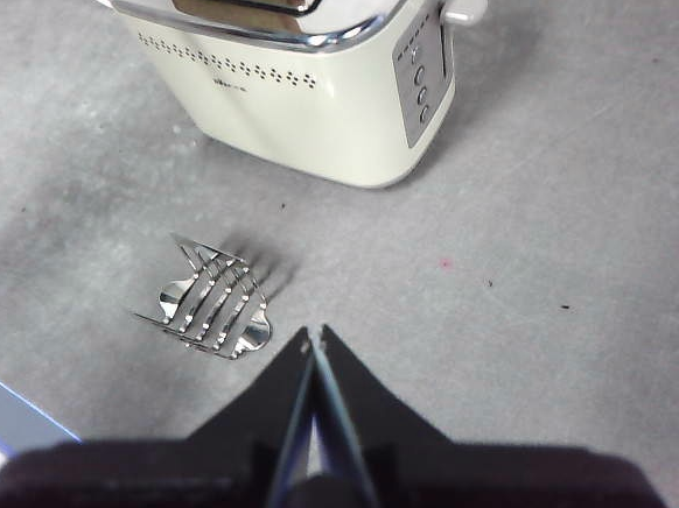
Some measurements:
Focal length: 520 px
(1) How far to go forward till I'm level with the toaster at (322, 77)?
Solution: 24.7 centimeters.
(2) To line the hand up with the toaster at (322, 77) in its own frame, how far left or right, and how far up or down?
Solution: Right 0.4 centimeters / up 4.6 centimeters.
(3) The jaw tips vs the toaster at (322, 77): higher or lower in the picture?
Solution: Lower.
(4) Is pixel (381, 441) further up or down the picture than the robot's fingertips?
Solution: Down.
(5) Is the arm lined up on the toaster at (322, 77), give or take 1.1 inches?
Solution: No.
